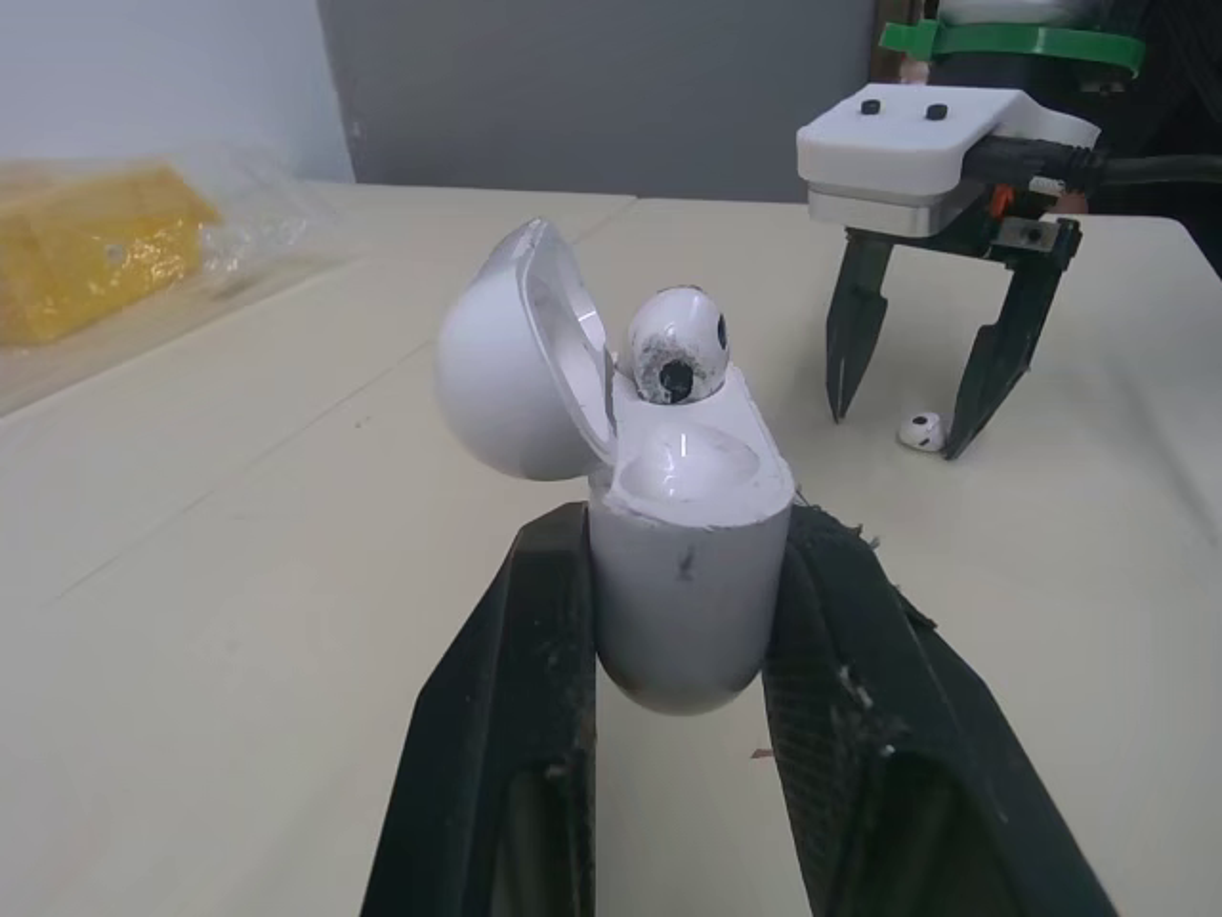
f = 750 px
I need the actual distance from the earbud at [676, 335] to the lid at [524, 362], not the on-screen one. In metres, please.
Answer:
approximately 0.018 meters
How wide do my fingers need to spread to hold the earbud at [676, 335] in metres?
Answer:
approximately 0.011 meters
